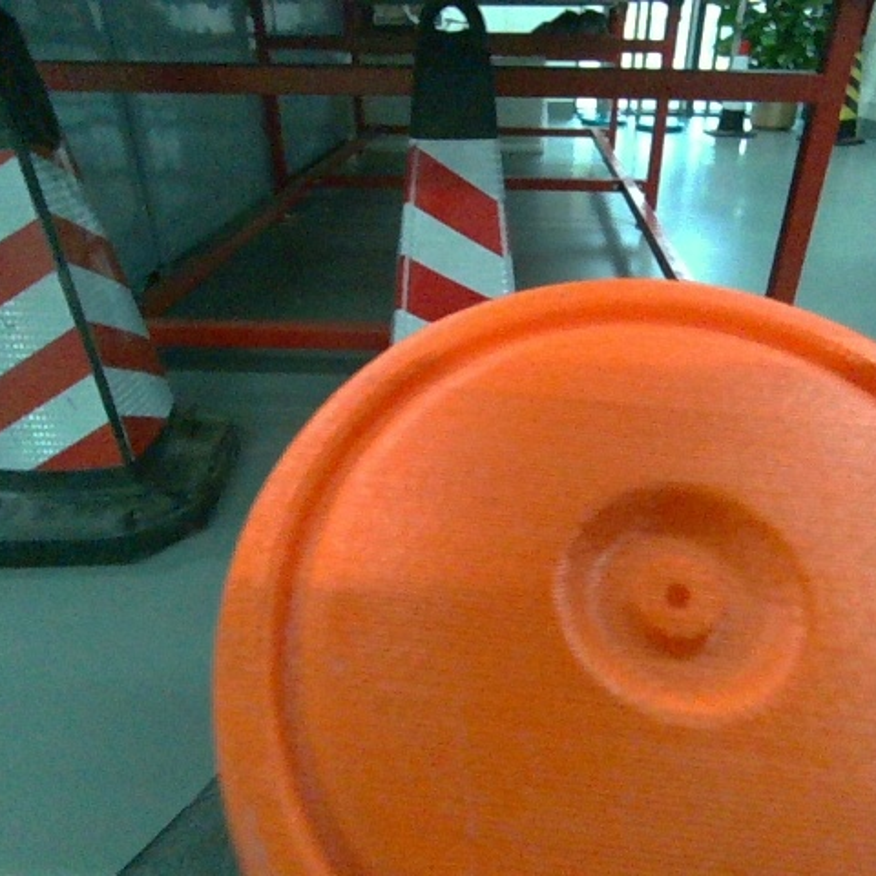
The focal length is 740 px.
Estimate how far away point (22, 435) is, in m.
0.95
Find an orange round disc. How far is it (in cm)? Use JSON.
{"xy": [637, 579], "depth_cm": 7.5}
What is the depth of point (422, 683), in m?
0.07
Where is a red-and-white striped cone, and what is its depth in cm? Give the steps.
Location: (455, 245)
Opposite edges: (408, 168), (500, 176)
Span in pixels = sqrt((500 - 408)^2 + (176 - 168)^2) = 92 px
Real span ≈ 11.2 cm
Depth = focal length * real span / span in pixels = 740 * 11.2 / 92 = 90.1 cm
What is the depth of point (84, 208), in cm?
93.6
